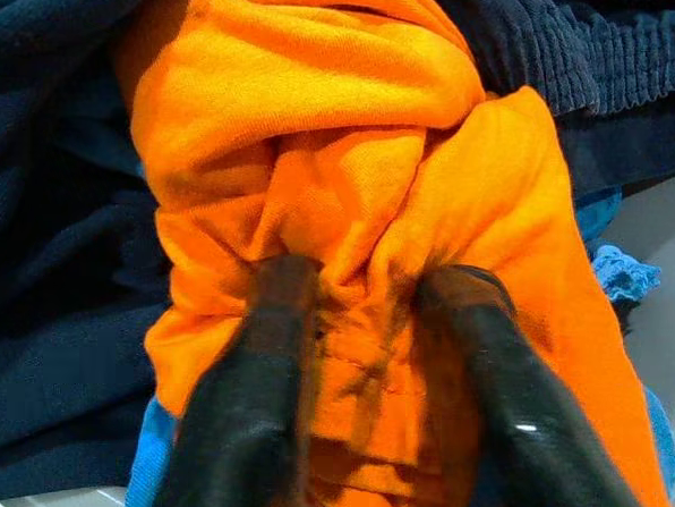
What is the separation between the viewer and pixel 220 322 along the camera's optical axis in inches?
4.23

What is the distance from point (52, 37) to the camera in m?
0.09

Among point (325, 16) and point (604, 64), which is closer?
point (325, 16)

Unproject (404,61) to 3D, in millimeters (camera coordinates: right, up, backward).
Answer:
(13, 38, -92)

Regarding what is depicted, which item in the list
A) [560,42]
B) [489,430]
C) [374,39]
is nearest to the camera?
[489,430]

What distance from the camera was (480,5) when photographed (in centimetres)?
12.2

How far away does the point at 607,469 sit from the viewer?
0.06m

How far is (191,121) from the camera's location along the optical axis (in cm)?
9.6

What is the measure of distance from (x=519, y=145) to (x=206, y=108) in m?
0.07

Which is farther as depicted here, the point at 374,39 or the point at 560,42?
the point at 560,42

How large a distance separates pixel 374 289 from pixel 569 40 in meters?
0.10

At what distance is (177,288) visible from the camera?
0.11 metres

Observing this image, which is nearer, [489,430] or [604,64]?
[489,430]

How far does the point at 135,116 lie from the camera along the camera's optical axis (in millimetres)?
109

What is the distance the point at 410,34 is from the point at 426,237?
4.5 centimetres

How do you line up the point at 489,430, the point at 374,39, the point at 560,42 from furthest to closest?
the point at 560,42
the point at 374,39
the point at 489,430

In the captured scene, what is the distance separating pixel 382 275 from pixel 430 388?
0.03 meters

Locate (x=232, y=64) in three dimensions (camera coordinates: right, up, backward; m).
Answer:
(-0.021, 0.039, -0.095)

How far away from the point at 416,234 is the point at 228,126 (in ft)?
0.14

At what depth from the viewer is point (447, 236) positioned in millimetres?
98

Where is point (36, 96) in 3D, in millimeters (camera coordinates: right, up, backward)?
(-66, 34, -101)

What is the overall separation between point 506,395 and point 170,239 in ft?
0.26

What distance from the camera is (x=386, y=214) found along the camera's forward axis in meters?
0.09
